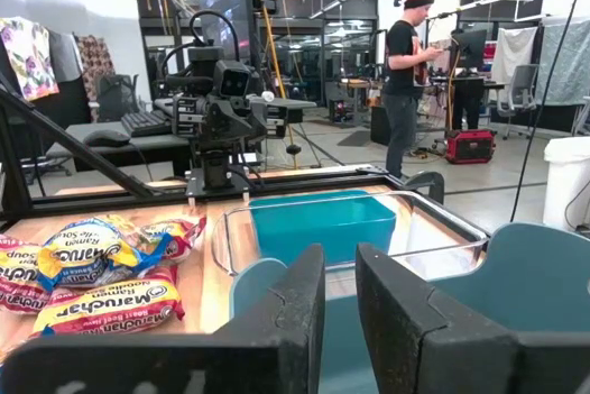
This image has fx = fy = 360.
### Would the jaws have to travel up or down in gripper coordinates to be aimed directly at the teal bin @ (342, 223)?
down

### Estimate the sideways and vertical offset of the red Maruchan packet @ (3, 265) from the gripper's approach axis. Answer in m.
left by 0.33, down by 0.14

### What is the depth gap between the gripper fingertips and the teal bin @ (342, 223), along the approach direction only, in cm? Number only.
33

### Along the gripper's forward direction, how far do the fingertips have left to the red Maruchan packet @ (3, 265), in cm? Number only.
23

